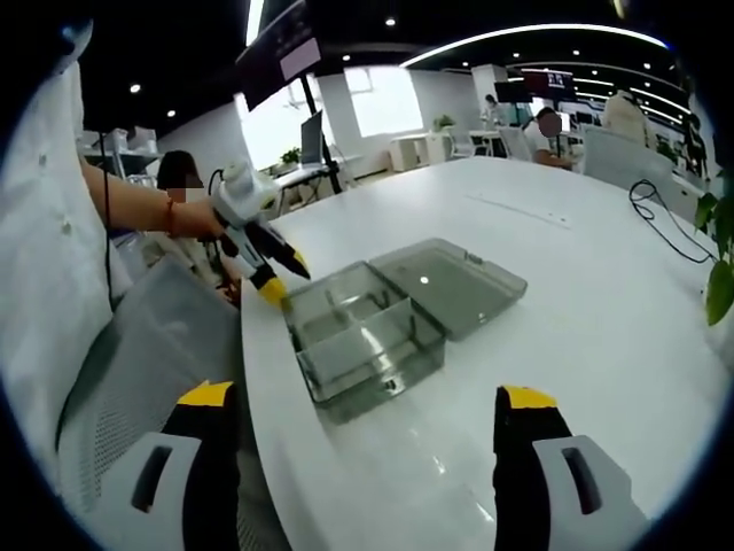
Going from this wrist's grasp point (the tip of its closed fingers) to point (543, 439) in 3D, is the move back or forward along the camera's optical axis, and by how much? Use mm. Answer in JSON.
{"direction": "back", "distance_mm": 71}

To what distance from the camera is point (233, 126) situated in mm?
3524

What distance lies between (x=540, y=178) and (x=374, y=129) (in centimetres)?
482.0

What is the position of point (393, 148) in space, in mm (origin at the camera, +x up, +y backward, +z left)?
(2691, -4395, -525)

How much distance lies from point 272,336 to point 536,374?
30.2 cm

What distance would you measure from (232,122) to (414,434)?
5375mm

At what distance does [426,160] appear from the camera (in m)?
4.301

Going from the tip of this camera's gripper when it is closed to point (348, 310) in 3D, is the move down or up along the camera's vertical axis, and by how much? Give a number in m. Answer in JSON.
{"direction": "up", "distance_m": 0.026}

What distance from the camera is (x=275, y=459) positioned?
156 millimetres

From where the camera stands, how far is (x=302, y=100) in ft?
12.181

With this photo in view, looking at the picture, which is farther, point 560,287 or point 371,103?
point 371,103

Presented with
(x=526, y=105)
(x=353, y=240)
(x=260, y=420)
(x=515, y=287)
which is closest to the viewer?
(x=260, y=420)

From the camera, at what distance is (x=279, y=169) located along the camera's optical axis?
284.5 centimetres

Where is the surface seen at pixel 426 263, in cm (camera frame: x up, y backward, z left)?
(2.3, -30.4, -7.4)

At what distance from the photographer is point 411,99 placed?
4322 mm

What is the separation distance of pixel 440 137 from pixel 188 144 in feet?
15.620

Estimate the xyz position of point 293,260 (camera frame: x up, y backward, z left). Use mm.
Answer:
(33, -359, 115)

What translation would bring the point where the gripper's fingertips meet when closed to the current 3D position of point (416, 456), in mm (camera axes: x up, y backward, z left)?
(-67, -18, -32)

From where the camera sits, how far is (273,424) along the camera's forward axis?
188 mm

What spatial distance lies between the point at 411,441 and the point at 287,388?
0.439 ft

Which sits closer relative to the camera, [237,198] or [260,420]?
[260,420]

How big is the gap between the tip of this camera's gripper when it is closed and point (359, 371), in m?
0.101

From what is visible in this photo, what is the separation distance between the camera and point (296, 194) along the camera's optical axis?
11.957 feet

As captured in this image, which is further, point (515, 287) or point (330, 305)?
point (330, 305)

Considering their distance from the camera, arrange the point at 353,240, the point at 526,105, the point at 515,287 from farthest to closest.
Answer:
the point at 526,105 → the point at 353,240 → the point at 515,287

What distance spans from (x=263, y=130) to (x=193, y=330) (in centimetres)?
496.7

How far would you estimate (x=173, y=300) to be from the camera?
249 millimetres
